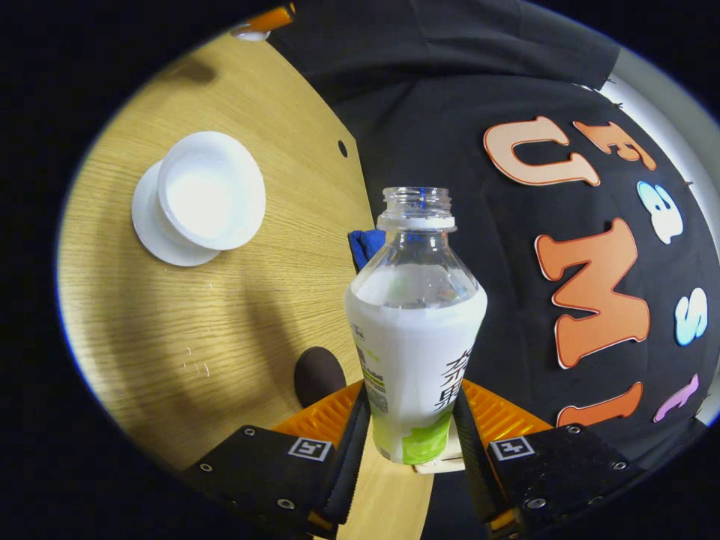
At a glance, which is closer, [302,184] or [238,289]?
[238,289]

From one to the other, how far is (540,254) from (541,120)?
460mm

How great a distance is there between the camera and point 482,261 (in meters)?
0.47

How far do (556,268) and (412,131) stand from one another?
524 mm

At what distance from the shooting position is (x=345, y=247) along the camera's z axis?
40.9cm

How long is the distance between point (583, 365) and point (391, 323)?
58.0 centimetres

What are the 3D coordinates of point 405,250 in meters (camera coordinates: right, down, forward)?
(0.015, -0.008, 0.082)

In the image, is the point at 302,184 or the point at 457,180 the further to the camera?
the point at 457,180

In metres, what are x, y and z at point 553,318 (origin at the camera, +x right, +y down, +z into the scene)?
(0.398, 0.116, 0.374)

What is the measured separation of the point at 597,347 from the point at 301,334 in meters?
0.59

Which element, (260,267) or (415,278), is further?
(260,267)

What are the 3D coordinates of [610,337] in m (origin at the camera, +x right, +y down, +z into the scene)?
(0.542, 0.172, 0.293)

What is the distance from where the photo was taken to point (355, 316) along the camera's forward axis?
8.0 centimetres

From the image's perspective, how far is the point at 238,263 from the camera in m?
0.20

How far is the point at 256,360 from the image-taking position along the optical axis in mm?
177

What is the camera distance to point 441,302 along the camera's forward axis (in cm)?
7.0

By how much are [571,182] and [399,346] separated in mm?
627

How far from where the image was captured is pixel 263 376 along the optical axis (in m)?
0.17

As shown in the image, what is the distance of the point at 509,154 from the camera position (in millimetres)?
445

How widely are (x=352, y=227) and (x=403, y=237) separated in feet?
1.28

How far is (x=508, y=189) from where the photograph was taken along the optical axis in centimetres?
44.7

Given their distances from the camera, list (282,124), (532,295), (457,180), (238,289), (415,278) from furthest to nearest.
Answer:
(457,180) > (532,295) > (282,124) > (238,289) > (415,278)

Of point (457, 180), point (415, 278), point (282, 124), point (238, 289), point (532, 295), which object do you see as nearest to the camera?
point (415, 278)
